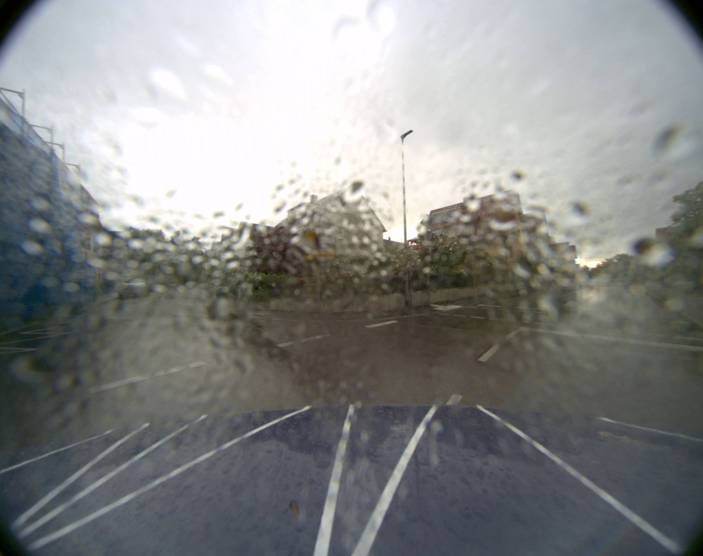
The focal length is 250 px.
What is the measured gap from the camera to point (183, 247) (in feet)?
176

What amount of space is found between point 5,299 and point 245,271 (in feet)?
35.3

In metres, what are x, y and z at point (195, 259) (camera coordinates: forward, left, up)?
(55.95, 35.75, 4.80)

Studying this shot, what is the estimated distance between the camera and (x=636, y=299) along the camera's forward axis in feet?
208

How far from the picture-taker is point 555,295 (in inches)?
1738

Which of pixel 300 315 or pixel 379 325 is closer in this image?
pixel 379 325

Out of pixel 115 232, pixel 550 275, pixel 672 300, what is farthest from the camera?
pixel 550 275

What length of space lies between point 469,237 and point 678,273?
17307 mm

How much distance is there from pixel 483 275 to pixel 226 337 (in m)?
17.4

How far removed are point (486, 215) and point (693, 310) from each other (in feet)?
56.7

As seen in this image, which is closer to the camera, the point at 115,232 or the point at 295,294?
the point at 295,294

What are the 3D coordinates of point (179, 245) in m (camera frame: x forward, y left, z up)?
(53.57, 37.65, 7.66)

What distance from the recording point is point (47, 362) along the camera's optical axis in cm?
512

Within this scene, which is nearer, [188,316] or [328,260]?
[328,260]

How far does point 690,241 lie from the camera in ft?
89.5

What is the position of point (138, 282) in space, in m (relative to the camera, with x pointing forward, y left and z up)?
(23.61, 20.52, -0.16)

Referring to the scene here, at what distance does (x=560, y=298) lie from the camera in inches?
1715

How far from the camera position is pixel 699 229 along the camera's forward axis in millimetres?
27279

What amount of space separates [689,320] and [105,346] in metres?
18.1

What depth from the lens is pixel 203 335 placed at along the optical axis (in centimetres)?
759

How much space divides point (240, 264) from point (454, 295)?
50.7ft

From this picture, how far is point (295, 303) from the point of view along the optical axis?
35.2ft

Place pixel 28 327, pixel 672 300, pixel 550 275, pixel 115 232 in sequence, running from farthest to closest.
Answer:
1. pixel 550 275
2. pixel 115 232
3. pixel 672 300
4. pixel 28 327
